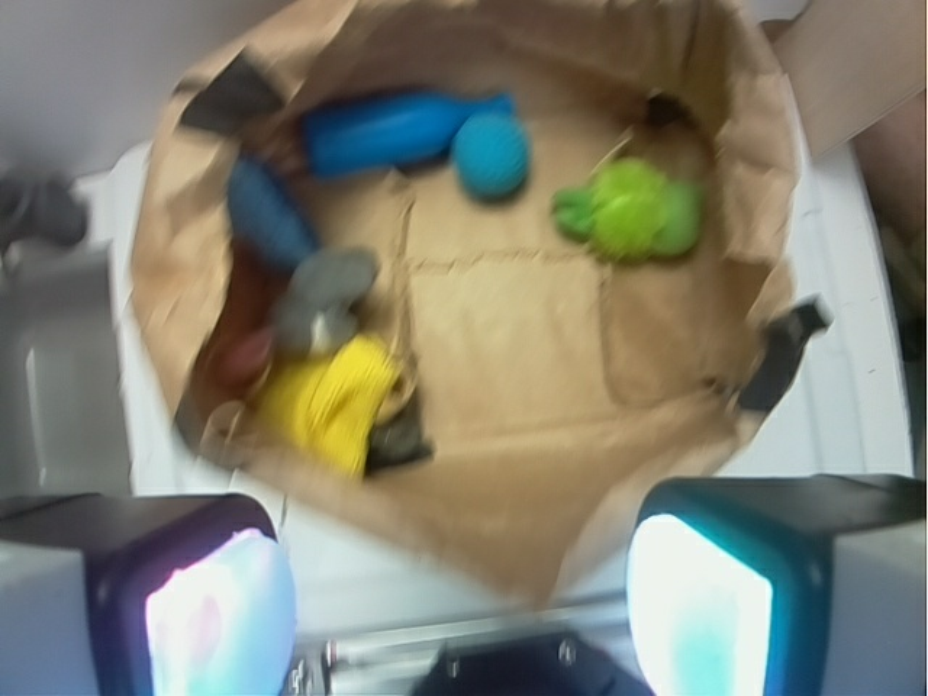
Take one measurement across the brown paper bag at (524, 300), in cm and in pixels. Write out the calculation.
True span ~ 22.2 cm
Edge pixels: (134, 300), (790, 300)
Span in the image = 790 - 134 = 656 px
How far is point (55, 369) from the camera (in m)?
0.322
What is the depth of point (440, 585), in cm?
25.1
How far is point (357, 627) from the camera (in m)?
0.251
